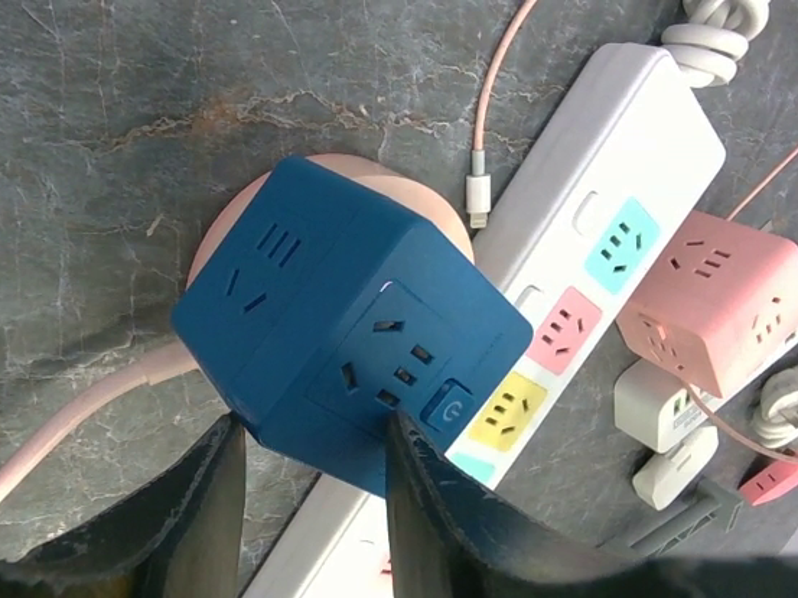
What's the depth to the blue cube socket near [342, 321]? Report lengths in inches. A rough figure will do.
5

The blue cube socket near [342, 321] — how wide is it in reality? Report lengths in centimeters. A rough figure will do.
7

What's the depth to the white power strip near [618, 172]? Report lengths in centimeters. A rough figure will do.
24

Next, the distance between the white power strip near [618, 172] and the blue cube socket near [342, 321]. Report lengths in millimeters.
167

